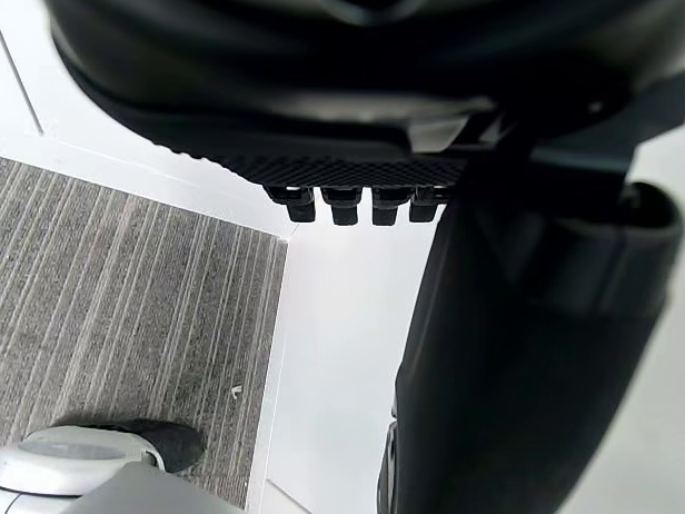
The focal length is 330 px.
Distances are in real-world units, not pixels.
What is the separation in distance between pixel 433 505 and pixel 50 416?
61.9 cm

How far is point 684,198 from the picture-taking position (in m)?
0.155

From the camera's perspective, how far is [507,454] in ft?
0.193

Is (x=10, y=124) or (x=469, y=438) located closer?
(x=469, y=438)

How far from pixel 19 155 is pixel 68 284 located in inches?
8.74

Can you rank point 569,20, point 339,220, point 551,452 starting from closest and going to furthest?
point 569,20 → point 551,452 → point 339,220

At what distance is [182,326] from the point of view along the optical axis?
0.582 metres

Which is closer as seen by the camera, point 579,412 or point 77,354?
point 579,412

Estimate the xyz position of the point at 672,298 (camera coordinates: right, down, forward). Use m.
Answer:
(0.151, 0.019, 0.144)

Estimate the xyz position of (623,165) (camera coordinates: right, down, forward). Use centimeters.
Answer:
(6.1, -2.0, 7.1)

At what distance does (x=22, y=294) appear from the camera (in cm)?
50.6

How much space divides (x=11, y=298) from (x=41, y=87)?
0.300 m

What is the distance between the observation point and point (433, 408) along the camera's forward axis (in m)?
0.059

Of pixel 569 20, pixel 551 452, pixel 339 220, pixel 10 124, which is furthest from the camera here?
pixel 10 124

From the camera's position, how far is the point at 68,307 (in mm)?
524

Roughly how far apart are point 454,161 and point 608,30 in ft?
0.083

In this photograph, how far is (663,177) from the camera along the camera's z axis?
16.5 centimetres

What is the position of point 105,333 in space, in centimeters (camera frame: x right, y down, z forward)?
(-37.1, 12.0, 53.2)

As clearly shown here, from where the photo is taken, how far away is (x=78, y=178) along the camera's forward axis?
0.595 m

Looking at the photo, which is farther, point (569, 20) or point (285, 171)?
point (285, 171)

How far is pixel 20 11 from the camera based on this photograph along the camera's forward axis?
34.6 centimetres

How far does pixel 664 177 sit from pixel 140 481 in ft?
1.013

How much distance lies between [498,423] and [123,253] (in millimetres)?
660
